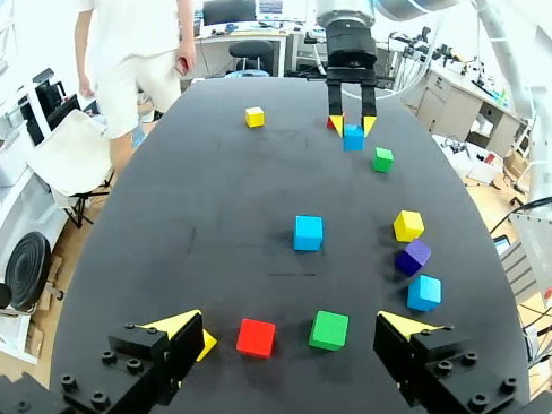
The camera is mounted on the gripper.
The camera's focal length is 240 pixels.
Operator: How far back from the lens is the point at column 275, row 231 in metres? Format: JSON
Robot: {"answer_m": 0.301}
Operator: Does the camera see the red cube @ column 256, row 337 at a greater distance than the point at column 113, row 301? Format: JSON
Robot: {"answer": false}
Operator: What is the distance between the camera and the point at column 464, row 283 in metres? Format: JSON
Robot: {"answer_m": 0.245}
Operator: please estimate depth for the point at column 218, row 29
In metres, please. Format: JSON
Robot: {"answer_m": 1.989}
